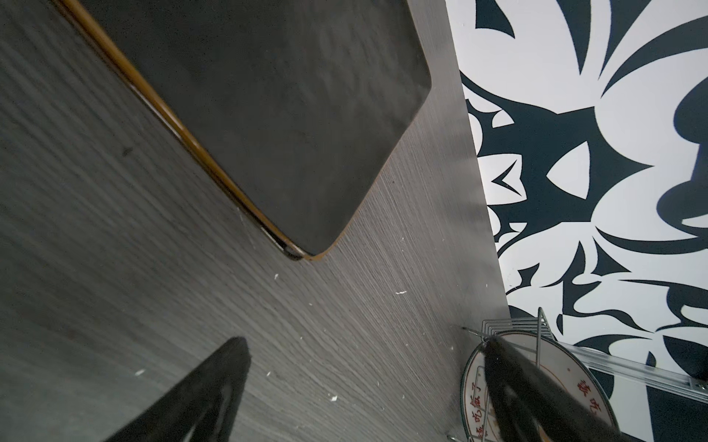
1. Camera distance of the glossy black square plate seen at (268, 114) (cm)? A rough figure will do. Don't use digits.
eleven centimetres
2. Which one is farther, camera-wise: pixel (510, 309) or pixel (365, 345)?
pixel (510, 309)
3. What is the distance between the camera and pixel (350, 347) (cm)? A rough figure will do. Don't use digits.
twenty-two centimetres
4. Pixel (458, 411) or pixel (172, 32): which one is farther away from the camera?
pixel (458, 411)
5. For this image, determine the depth of pixel (127, 44). [cm] A rough figure will do. Don't use digits.
eight centimetres
6. Compute the depth of pixel (119, 290) in camera coordinates. [cm] A rough figure will do. Don't use digits.
eleven centimetres
7. Distance of the glossy black square plate seen at (268, 114) relative to pixel (458, 411) (cm)? A rough figure will do. Don't use digits.
fifty-one centimetres
